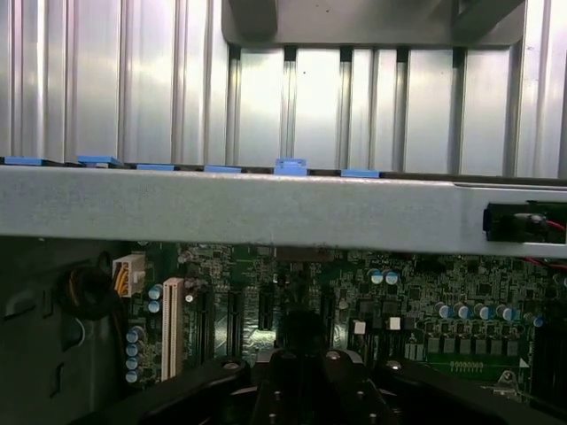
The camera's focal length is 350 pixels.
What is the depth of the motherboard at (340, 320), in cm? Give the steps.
Real size: about 27.1 cm
Opposite edges: (129, 314), (539, 326)
Size in pixels = sqrt((539 - 129)^2 + (326 - 314)^2) = 410 px
Distance from the camera = focal length * real size / size in pixels = 350 * 27.1 / 410 = 23.1 cm
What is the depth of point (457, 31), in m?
0.239
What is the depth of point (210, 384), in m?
0.089
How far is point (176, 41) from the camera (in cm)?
24.8
